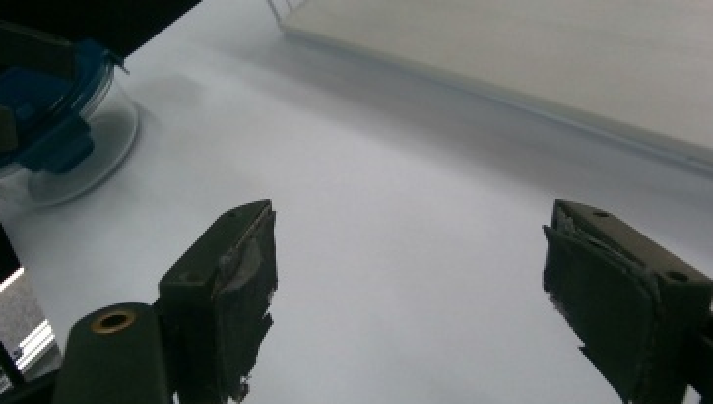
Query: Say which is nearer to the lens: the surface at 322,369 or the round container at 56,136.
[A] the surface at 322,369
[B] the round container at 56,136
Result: A
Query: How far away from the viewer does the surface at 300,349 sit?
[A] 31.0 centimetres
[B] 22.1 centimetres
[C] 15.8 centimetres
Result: B
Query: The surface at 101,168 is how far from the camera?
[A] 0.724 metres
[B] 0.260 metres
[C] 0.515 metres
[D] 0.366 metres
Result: D
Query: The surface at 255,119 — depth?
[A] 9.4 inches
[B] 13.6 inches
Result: B
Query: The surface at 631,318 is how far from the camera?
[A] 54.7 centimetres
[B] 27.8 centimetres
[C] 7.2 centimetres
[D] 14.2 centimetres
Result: C
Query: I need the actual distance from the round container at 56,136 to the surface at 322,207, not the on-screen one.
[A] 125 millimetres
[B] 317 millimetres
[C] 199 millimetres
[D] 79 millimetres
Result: C
